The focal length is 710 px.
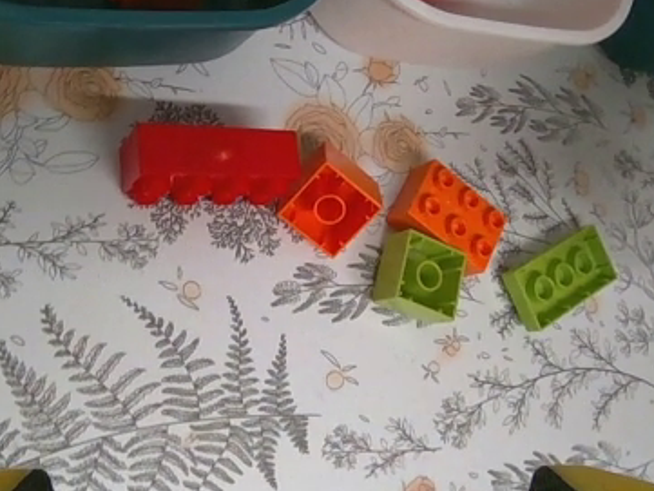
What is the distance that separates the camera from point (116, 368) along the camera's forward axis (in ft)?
0.85

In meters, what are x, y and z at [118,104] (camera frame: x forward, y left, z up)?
(0.278, 0.084, 0.057)

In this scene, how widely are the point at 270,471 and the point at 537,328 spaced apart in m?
0.15

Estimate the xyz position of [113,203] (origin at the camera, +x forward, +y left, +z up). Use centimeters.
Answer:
(27.0, 8.3, 1.6)

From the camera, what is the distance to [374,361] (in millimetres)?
314

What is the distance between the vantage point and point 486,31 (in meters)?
0.29

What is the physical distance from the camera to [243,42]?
0.935ft

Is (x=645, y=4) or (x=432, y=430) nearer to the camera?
(x=432, y=430)

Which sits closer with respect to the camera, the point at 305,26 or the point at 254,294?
the point at 254,294

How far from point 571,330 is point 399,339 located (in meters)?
0.11

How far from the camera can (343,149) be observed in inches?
12.81

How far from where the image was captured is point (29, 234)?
253 millimetres

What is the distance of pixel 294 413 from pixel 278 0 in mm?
168

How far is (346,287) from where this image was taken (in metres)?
0.31

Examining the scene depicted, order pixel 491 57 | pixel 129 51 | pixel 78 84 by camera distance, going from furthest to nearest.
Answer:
pixel 491 57, pixel 78 84, pixel 129 51

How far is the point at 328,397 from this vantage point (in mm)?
300

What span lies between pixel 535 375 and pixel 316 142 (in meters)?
0.16

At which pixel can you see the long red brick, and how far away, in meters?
(214, 163), 0.259 meters
